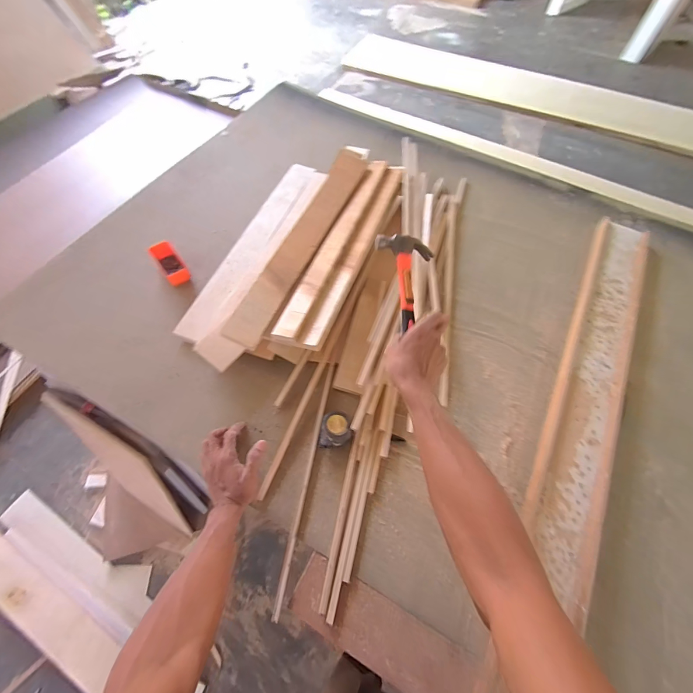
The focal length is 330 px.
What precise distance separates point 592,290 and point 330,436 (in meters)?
0.717

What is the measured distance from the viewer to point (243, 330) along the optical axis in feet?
2.042

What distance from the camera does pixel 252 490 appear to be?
556mm

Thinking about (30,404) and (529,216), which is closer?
(529,216)

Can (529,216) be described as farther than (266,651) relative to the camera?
No

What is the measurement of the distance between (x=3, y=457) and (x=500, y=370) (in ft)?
6.242

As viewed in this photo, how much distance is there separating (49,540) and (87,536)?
13.1 cm

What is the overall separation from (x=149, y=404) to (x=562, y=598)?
806mm

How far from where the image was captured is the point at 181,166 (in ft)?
3.182

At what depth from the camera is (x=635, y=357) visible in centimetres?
72.3

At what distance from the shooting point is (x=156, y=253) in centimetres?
78.2

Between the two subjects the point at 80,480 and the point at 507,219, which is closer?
the point at 507,219

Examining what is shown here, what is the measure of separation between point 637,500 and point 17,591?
184.2 centimetres

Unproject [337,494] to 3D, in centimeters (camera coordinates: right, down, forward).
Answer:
(-1.6, 26.5, 58.5)

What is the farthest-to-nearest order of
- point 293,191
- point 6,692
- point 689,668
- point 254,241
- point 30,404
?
point 30,404 > point 6,692 > point 293,191 > point 254,241 > point 689,668

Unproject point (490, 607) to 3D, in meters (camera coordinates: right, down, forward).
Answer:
(0.126, 0.227, 0.283)

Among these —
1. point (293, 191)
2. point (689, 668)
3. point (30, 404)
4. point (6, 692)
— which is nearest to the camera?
point (689, 668)

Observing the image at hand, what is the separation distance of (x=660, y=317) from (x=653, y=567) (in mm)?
528

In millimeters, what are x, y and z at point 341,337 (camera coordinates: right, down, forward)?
(-11, -21, 709)

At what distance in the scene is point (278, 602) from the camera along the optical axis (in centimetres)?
50.4

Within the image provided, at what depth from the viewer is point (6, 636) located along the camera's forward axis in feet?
3.568

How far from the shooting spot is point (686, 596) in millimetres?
542

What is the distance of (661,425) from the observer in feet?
2.095
